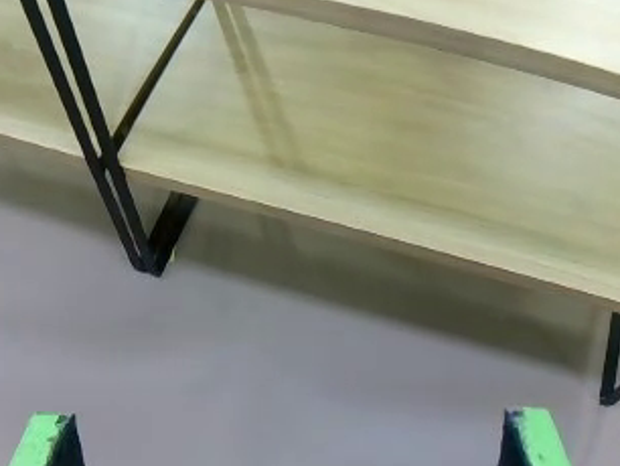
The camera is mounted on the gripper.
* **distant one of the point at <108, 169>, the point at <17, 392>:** the point at <17, 392>
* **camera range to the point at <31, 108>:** 0.507 meters
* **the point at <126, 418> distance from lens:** 0.555 meters
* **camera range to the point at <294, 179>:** 0.473 meters
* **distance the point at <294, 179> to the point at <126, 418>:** 0.241 meters
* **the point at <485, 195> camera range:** 0.468 meters
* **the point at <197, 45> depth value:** 0.538 meters
